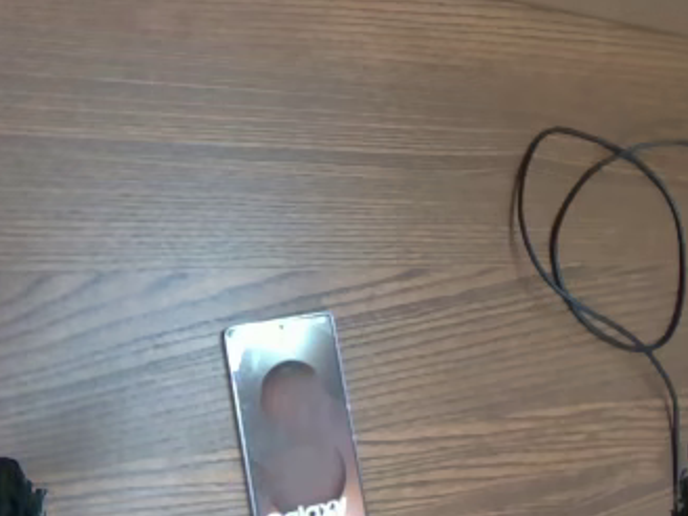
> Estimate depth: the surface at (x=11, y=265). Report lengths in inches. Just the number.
16.4
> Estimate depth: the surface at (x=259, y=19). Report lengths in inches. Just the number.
20.6
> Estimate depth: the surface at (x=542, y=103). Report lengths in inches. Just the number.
24.7
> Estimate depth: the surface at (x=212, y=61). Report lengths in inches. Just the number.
19.7
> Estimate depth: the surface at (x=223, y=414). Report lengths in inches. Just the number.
17.7
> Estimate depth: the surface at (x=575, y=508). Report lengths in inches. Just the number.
21.6
